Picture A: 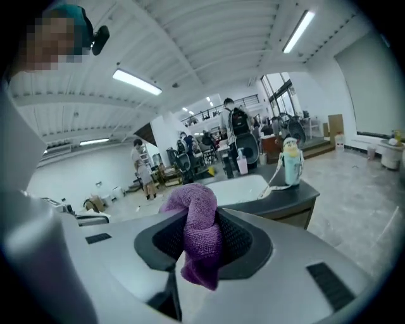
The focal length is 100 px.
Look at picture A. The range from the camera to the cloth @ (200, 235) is 0.08 metres.
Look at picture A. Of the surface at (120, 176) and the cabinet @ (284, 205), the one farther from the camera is the surface at (120, 176).
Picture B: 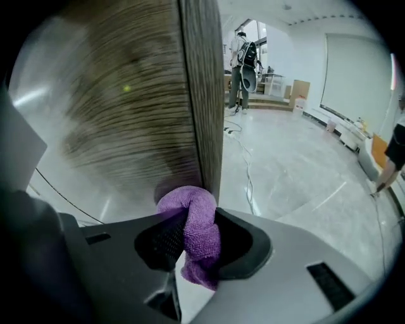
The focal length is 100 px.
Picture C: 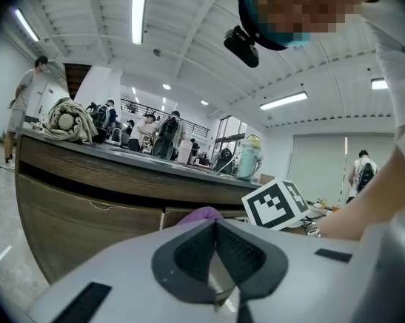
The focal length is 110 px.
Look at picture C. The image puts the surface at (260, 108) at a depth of 2.98 metres.
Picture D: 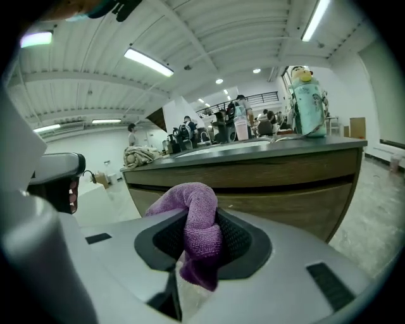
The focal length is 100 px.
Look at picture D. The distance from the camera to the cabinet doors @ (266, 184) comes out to 0.15 metres.
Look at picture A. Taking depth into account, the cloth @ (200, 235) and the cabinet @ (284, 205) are 0.41 metres apart.
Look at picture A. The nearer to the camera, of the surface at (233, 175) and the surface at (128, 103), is the surface at (233, 175).
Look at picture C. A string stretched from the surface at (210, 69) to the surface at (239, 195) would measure 2.83 metres.
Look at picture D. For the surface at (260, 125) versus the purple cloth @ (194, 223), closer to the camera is the purple cloth @ (194, 223).
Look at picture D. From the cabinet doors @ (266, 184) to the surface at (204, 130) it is 3.15 metres.
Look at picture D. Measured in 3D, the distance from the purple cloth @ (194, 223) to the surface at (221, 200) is 0.13 metres.
